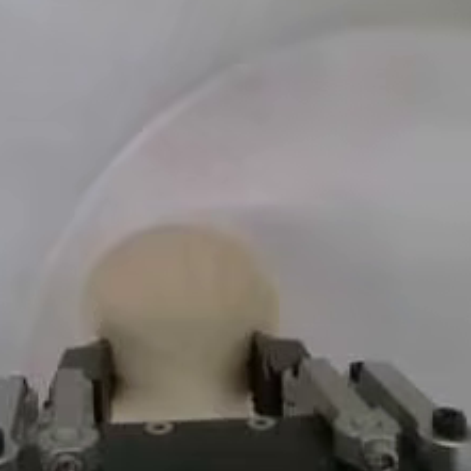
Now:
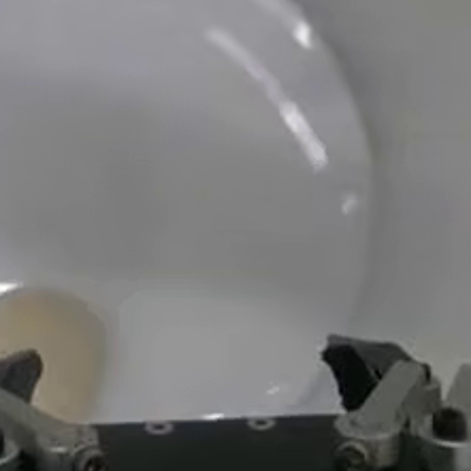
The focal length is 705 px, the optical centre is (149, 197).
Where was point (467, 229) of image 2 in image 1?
out of view
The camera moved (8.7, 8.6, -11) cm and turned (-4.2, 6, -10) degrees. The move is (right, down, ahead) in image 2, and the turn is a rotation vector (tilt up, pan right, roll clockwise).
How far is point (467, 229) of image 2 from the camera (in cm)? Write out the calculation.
Match in image 1: out of view, so can't triangulate
Estimated depth: about 42.3 cm
